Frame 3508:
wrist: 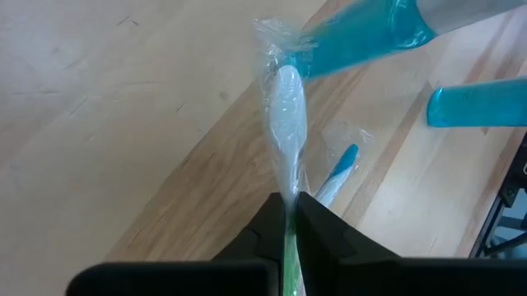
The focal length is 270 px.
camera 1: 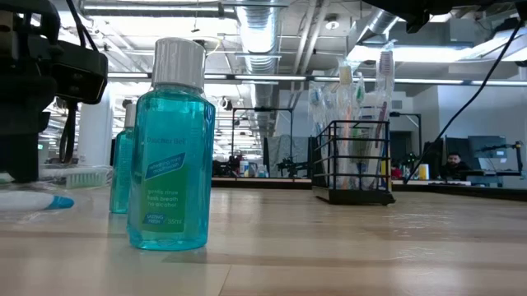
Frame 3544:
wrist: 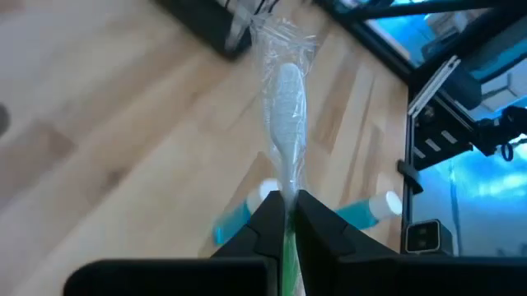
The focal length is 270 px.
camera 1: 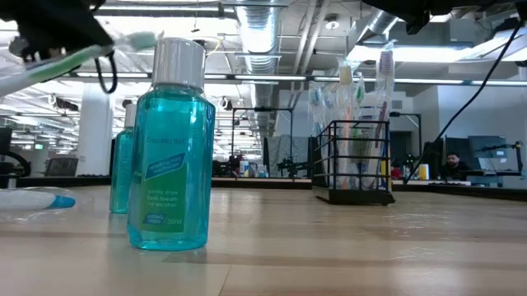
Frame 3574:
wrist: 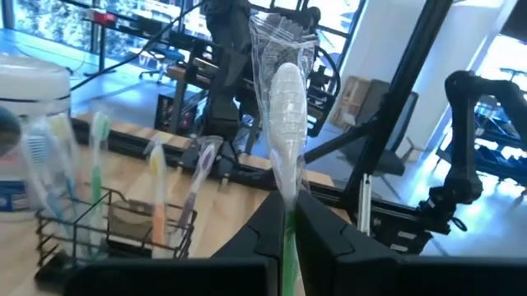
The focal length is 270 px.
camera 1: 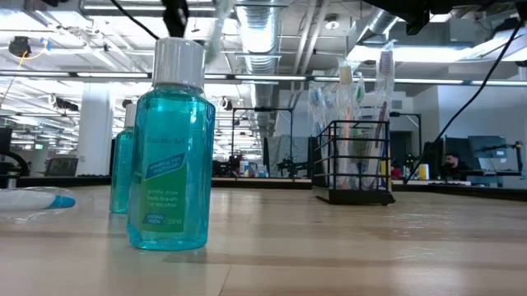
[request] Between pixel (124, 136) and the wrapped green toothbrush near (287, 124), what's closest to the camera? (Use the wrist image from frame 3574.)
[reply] The wrapped green toothbrush near (287, 124).
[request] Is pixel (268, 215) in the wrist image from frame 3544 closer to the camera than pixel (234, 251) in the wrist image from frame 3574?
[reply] No.
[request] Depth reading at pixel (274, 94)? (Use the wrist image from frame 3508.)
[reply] 12.0 centimetres.
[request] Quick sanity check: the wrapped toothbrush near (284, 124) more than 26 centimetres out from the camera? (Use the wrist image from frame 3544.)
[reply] No.
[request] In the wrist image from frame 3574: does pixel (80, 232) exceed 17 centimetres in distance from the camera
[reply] Yes.
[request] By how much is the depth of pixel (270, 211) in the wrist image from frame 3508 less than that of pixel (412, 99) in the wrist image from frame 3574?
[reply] 223.0 centimetres.
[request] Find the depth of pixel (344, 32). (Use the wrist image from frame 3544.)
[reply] 58.5 centimetres.
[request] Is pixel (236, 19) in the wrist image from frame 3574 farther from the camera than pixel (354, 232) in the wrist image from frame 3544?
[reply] Yes.
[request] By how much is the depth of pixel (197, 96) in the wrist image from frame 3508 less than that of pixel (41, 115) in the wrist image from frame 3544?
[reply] 9.9 centimetres.
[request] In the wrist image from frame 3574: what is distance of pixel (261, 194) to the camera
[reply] 61.7 centimetres.
